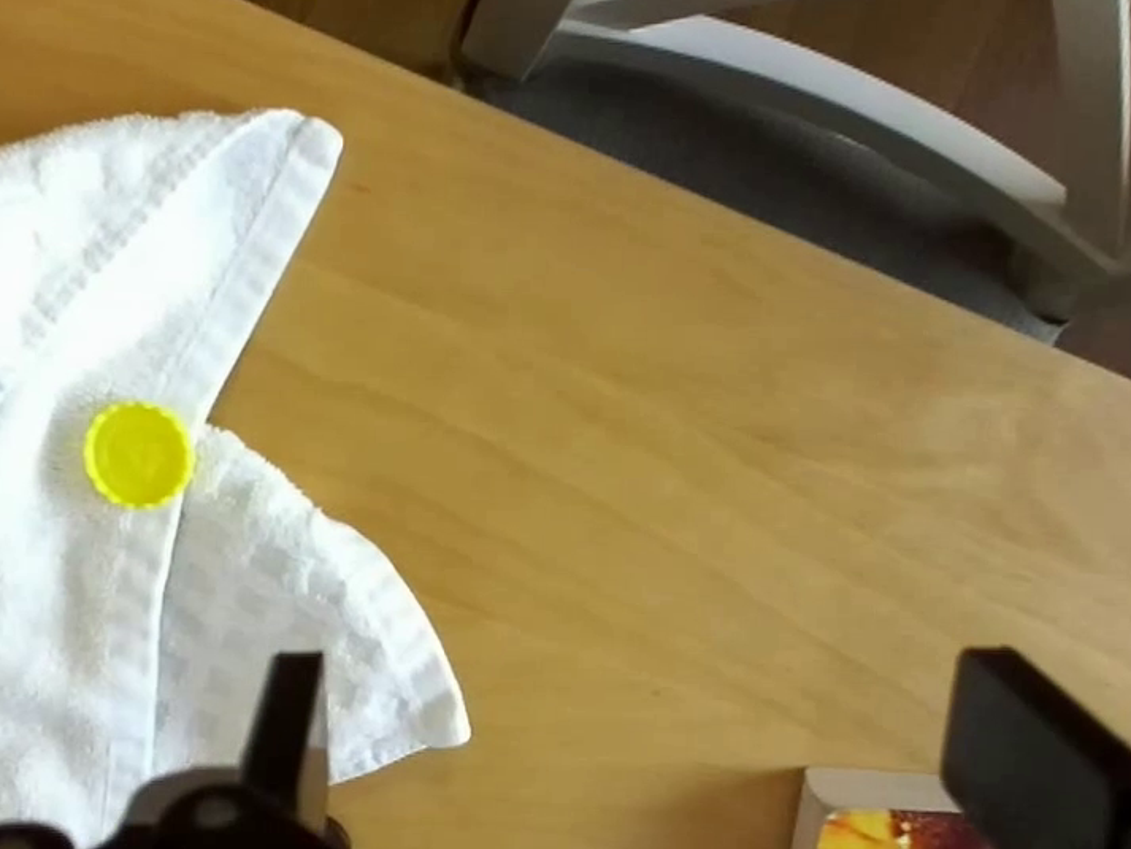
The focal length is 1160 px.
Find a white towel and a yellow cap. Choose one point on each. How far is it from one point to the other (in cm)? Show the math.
White towel: pixel (19, 630), depth: about 34.9 cm
Yellow cap: pixel (140, 448), depth: about 33.3 cm
Difference in the image plane: about 6.7 cm
Depth difference = 34.9 - 33.3 = 1.6 cm
Straight-line distance = sqrt(difference in the image plane^2 + depth difference^2) = sqrt(6.7^2 + 1.6^2) = 6.9 cm
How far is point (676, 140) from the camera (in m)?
0.59
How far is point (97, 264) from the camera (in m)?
0.31
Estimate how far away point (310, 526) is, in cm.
33.9
